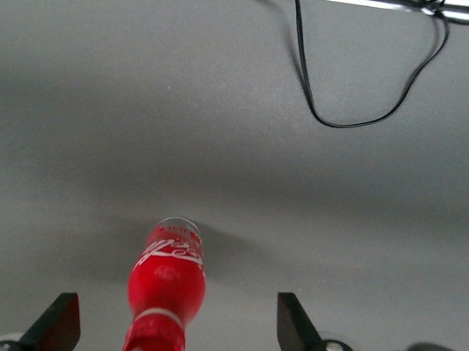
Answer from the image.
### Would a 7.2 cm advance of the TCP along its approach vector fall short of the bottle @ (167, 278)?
No.

